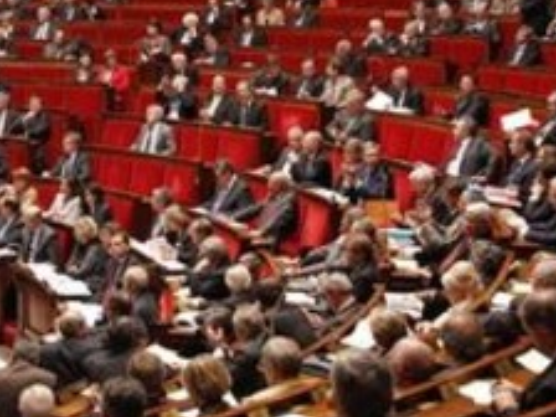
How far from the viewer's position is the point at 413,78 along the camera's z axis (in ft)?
58.0

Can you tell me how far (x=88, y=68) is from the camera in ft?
63.6

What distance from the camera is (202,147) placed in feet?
53.4

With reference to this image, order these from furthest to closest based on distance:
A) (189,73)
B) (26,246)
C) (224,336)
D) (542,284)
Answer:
(189,73) > (26,246) > (224,336) > (542,284)

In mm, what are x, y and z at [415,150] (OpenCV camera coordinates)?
(1216, -519, 14819)

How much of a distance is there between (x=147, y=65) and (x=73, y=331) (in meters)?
10.4

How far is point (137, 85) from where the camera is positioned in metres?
19.3

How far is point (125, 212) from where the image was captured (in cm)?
1483

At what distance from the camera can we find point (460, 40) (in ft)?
59.1

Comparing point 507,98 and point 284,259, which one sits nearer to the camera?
point 284,259

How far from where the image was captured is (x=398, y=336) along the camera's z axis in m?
7.14

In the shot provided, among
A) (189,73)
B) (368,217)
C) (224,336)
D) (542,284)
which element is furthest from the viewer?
(189,73)

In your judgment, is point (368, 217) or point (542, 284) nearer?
point (542, 284)

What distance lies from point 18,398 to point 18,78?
11.9m

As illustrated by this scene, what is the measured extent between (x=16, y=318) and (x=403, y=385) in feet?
27.2

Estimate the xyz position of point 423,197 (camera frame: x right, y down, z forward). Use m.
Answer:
(1.02, -0.08, 11.86)

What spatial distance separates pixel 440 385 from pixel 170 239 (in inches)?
267

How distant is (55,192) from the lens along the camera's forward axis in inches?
623

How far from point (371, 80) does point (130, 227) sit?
3.66m

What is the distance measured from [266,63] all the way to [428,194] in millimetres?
7121

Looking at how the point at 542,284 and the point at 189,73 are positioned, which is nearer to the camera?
the point at 542,284

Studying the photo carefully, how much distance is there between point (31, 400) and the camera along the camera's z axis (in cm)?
736

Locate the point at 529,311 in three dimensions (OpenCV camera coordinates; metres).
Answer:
(0.90, 0.37, 6.03)
